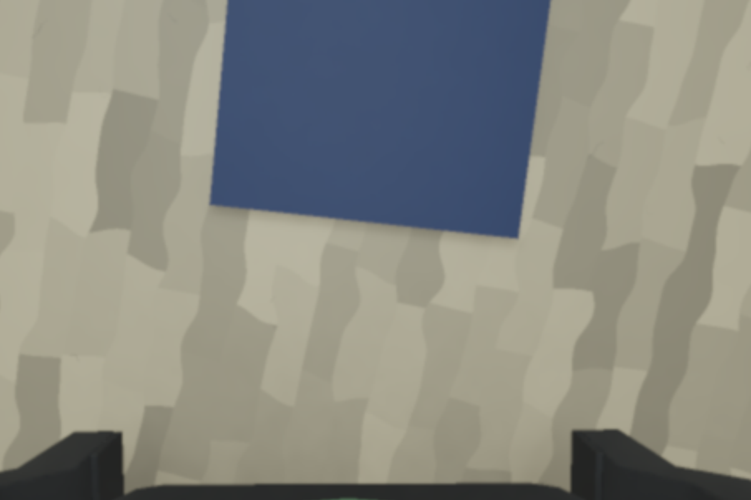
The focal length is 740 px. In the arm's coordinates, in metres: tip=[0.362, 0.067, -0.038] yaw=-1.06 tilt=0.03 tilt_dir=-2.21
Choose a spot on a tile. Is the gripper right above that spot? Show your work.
Tile: pixel (382, 58)
Going straight down, the gripper lands at: (346, 424)
Offset right in the picture: about 0.009 m
Offset up in the picture: about 0.100 m
Picture right, in the arm's axes = (cos(yaw), sin(yaw)) = (cos(-1.06), sin(-1.06)) = (0.489, -0.872)
Picture up, in the arm's axes = (-sin(yaw), cos(yaw)) = (0.872, 0.489)
Move = offset right * picture right + offset up * picture up = 0.009 * (0.489, -0.872) + 0.100 * (0.872, 0.489) = (0.092, 0.041) m
New position = tip + move = (0.362, 0.067) + (0.092, 0.041) = (0.454, 0.108) m
Length of the move = sqrt(0.092^2 + 0.041^2) = 0.101 m
Lined up (within 0.02 m)? 0.101 >= 0.02, so no
